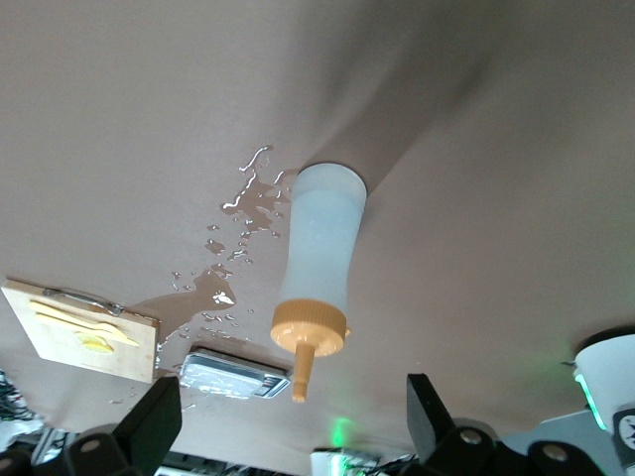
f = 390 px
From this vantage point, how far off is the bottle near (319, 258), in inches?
11.5 inches
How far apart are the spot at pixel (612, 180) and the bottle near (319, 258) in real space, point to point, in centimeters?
26.1 centimeters
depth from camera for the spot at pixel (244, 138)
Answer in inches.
13.3 inches
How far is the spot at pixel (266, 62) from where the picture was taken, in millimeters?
283 millimeters
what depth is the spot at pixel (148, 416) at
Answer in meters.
0.120 meters
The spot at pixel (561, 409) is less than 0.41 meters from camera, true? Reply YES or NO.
NO
